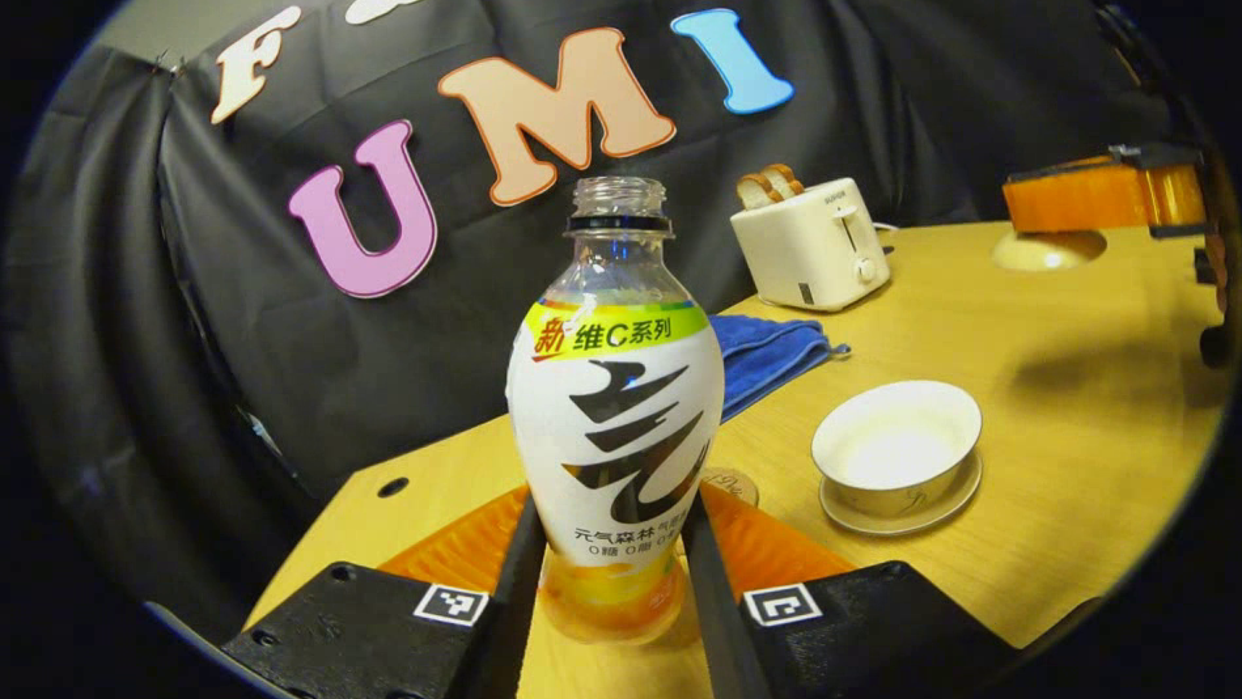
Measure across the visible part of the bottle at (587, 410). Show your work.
True size ~ 4.8 cm
Opposite edges: (509, 410), (720, 410)
Size in the image = 720 - 509 = 211 px
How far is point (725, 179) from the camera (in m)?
0.726
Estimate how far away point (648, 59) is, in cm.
67.8
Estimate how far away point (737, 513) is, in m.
0.106
